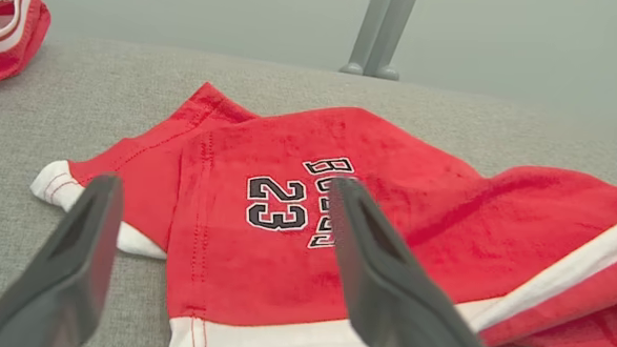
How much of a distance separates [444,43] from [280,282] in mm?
661

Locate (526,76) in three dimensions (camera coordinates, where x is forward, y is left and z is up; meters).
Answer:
(0.877, -0.338, 0.155)

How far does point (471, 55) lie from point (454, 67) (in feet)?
0.096

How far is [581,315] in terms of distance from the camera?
0.247 metres

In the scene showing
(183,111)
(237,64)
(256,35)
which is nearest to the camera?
(183,111)

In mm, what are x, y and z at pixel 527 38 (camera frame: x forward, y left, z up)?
(836, -325, 205)

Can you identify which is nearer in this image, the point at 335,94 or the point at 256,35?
the point at 335,94

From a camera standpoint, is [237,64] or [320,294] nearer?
[320,294]

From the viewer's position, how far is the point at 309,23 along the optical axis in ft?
2.434

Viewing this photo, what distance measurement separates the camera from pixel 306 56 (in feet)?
2.532

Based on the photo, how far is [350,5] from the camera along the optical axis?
29.05 inches

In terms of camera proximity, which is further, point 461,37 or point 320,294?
point 461,37

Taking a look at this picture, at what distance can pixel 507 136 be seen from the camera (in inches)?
18.15

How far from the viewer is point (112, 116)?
315mm

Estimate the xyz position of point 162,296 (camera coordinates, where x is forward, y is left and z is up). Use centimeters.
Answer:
(22.8, 6.7, -5.7)

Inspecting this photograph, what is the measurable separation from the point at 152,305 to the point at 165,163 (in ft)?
0.291

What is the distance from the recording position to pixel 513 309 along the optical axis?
9.36 inches

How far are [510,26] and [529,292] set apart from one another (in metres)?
0.669

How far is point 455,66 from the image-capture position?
0.842 metres

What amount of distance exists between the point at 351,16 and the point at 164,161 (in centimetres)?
53.3

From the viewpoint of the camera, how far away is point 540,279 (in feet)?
0.794

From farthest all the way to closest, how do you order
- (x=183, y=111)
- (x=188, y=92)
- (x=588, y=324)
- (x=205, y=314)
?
(x=188, y=92)
(x=183, y=111)
(x=588, y=324)
(x=205, y=314)

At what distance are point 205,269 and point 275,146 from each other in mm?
91
